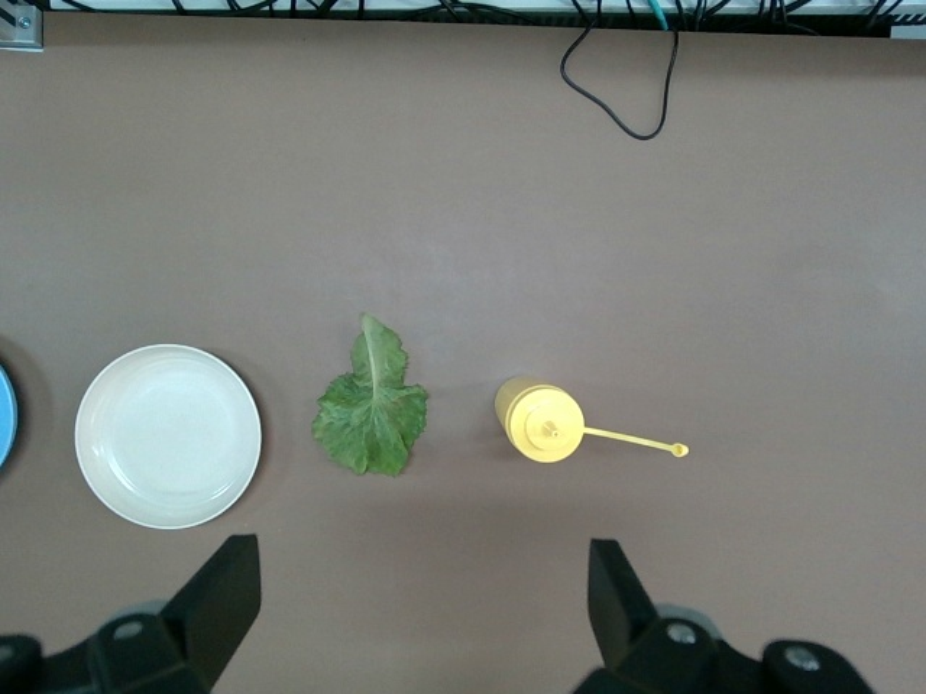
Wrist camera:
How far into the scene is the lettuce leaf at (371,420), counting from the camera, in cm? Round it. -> approx. 60 cm
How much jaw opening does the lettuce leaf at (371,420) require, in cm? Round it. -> approx. 11 cm
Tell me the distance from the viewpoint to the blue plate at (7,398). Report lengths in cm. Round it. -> approx. 59 cm
